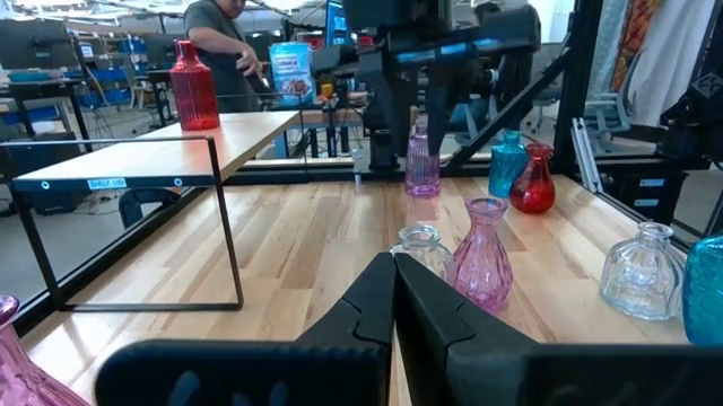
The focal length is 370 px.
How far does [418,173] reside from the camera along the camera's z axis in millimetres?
656

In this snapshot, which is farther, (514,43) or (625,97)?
(625,97)

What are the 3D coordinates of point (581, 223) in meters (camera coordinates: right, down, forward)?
(0.320, 0.026, 0.535)

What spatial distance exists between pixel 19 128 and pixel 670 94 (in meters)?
6.39

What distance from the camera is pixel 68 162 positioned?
38.8 centimetres

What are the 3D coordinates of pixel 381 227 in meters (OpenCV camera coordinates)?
(0.026, 0.032, 0.552)

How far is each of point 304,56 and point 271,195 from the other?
1.42 meters

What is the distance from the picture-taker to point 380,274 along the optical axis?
87mm

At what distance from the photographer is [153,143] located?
0.46 metres

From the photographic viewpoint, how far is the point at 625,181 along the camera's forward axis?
0.74 m

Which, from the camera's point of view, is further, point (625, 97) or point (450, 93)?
point (625, 97)

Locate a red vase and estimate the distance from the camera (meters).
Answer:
(194, 84), 0.536 meters

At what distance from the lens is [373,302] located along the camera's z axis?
0.237 ft

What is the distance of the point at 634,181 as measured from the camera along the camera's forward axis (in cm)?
74.0

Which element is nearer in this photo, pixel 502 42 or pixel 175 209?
pixel 502 42

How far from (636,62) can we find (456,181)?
14.955 feet

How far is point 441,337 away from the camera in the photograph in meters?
0.06
